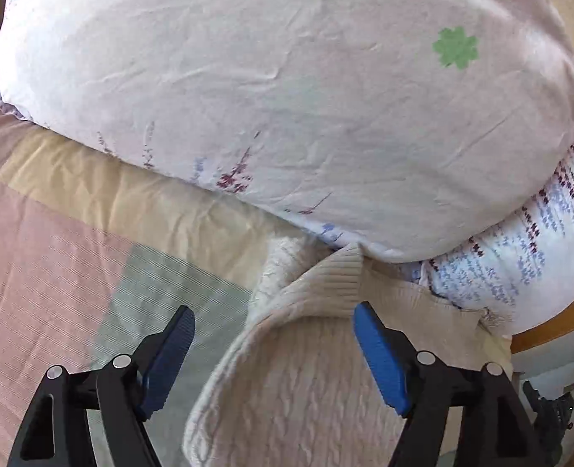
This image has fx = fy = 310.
1. Locate a pastel checked bedsheet with one point.
[33, 269]
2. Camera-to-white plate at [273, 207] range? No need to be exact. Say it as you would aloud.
no white plate in view
3. Which object has the greater depth, the spot at pixel [94, 72] or the spot at pixel [451, 287]?
the spot at pixel [451, 287]
4. Find the depth of the spot at pixel [126, 373]. No need to be exact. Say it as you would aloud.
seven centimetres
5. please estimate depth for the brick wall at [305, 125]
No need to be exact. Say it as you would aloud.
brick wall not visible
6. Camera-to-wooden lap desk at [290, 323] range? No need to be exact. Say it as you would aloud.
not in this picture
